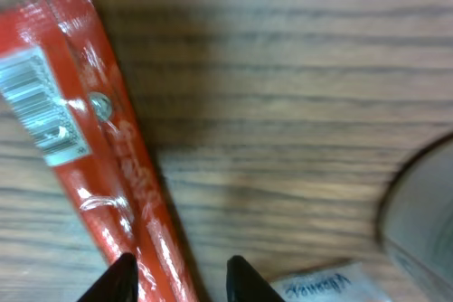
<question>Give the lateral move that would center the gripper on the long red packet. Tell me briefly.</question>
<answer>0.038 m left or so.</answer>
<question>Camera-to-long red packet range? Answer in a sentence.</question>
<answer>It's 0.077 m away.</answer>
